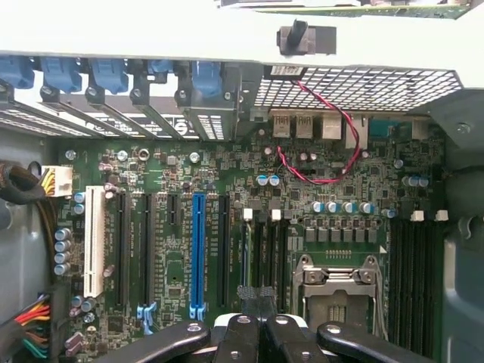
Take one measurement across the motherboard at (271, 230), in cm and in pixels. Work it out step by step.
Actual size ~ 30.2 cm
Edge pixels: (56, 248), (438, 217)
Size in pixels = sqrt((438 - 56)**2 + (248 - 217)**2) = 383 px
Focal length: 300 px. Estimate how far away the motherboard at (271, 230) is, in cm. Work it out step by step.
Distance from the camera = focal length * actual size / size in pixels = 300 * 30.2 / 383 = 23.7 cm
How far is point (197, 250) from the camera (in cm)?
23.7
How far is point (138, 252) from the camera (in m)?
0.24
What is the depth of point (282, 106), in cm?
20.9
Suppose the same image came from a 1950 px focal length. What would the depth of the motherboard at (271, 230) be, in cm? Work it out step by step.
Distance from the camera = focal length * actual size / size in pixels = 1950 * 30.2 / 383 = 153.8 cm
